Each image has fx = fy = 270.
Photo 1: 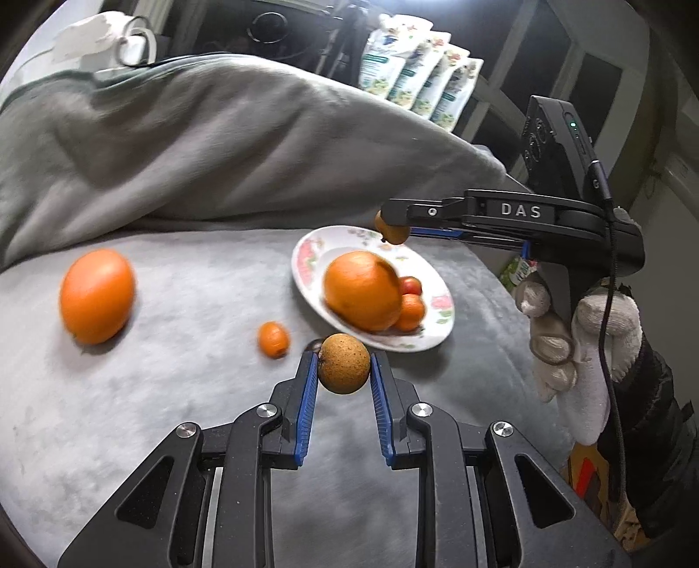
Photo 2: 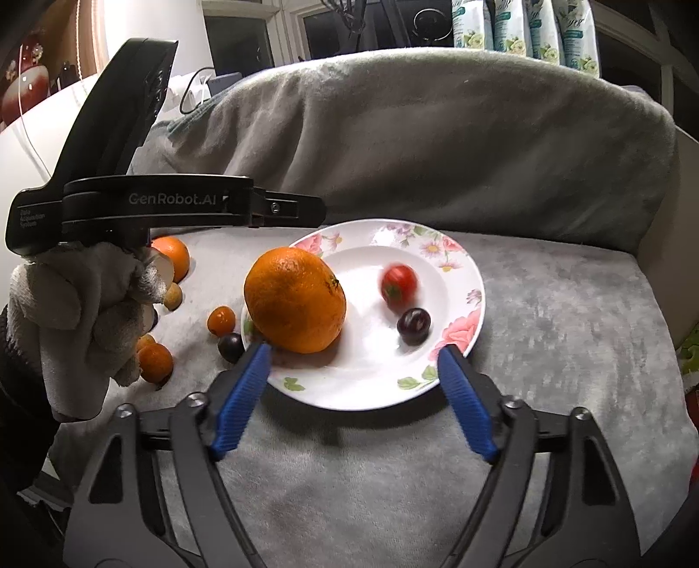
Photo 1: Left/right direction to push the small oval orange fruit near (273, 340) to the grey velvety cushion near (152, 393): left.
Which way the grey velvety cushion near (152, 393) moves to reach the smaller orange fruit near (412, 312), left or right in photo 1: right.
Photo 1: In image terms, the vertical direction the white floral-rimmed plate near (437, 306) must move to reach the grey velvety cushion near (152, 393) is down.
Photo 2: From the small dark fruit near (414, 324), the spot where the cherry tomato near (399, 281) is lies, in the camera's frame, 6 mm left, 27 mm up and 23 mm forward.
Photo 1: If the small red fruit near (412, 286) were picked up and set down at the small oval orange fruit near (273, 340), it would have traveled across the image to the left.
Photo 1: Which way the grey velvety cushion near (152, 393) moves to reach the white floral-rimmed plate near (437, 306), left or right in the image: right.
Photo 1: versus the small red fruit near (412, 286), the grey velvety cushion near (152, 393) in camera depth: closer
